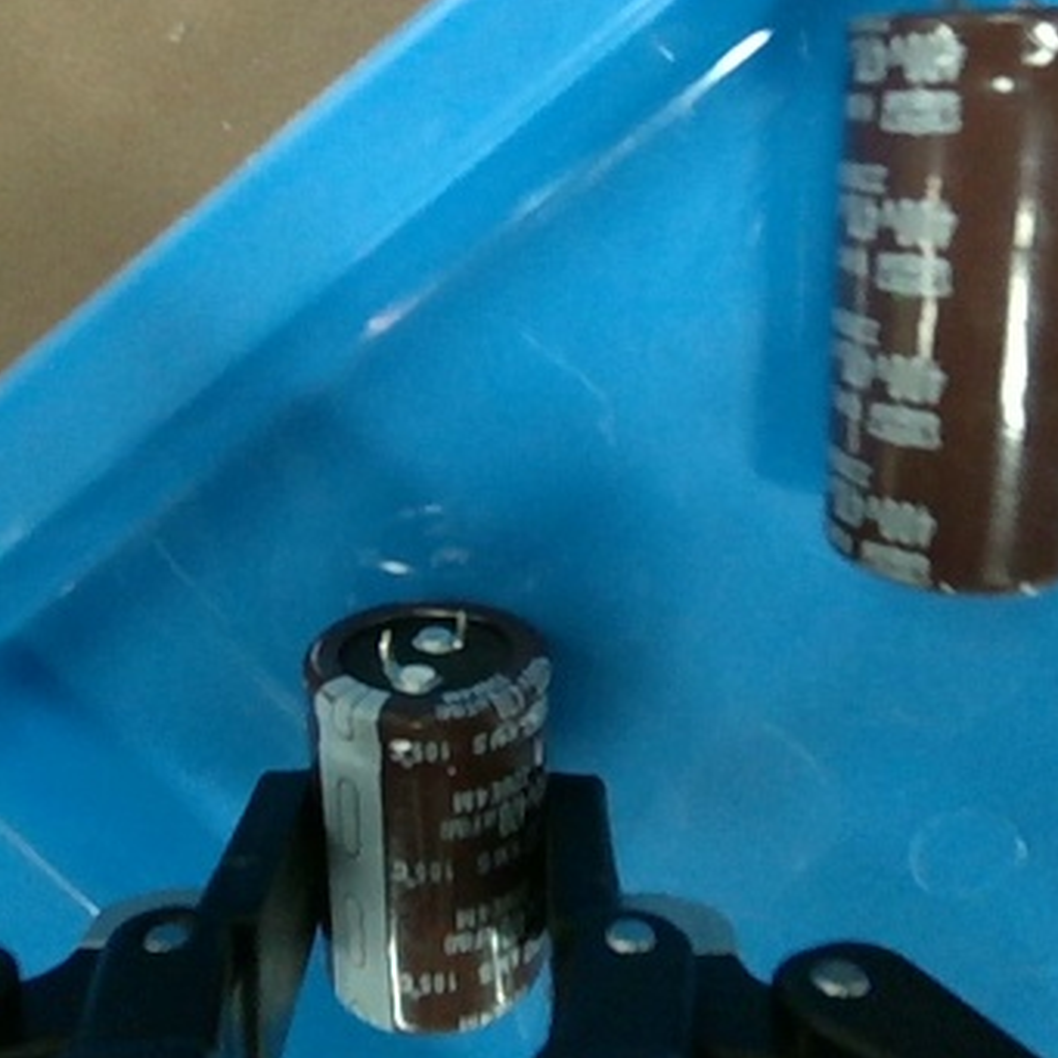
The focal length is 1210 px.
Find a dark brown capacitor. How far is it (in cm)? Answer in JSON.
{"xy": [985, 116], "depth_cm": 11.7}
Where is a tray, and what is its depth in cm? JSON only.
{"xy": [482, 342], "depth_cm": 15.2}
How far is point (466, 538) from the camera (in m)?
0.161
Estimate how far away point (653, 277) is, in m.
0.150
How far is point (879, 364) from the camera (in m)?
0.130
